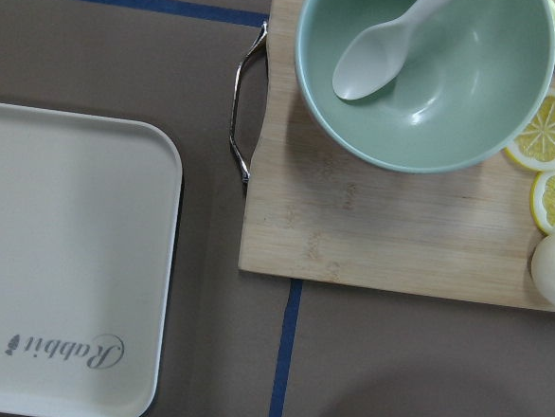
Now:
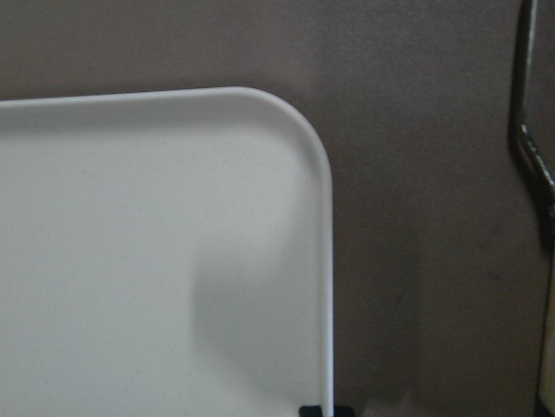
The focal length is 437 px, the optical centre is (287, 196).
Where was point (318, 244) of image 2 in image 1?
[138, 192]
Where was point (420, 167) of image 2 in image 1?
[189, 155]
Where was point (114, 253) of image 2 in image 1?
[25, 197]
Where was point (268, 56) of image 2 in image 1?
[112, 94]
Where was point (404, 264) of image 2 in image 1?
[180, 202]
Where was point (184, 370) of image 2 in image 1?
[67, 258]
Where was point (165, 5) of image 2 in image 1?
[54, 60]
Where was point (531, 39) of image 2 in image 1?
[240, 96]
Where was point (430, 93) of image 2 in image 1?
[194, 119]
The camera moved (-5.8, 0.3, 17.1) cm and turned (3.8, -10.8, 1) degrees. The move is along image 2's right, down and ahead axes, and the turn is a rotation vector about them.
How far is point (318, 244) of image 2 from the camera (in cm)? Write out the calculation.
Match in image 1: (138, 192)
Lens distortion: small
With the camera's turn undone = (138, 192) rotated by (-3.8, 10.8, -1) degrees = (225, 222)
Shift in x = 225 − 318 = -93 px
Pixels from centre = 225 − 287 = -62 px
Depth = (focal length × move right − pixels from centre × move ahead) ÷ shift = (437 × (-5.8) − (-62) × 17.1) ÷ (-93) = (-2534.6 − (-1060.2)) ÷ (-93) = -1474.4 ÷ (-93) = 15.9 cm
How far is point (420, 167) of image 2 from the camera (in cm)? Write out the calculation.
Match in image 1: (189, 155)
Lens distortion: small
With the camera's turn undone = (189, 155) rotated by (-3.8, 10.8, -1) degrees = (273, 186)
Shift in x = 273 − 420 = -147 px
Pixels from centre = 273 − 287 = -14 px
Depth = (focal length × move right − pixels from centre × move ahead) ÷ shift = (437 × (-5.8) − (-14) × 17.1) ÷ (-147) = (-2534.6 − (-239.4)) ÷ (-147) = -2295.2 ÷ (-147) = 15.6 cm
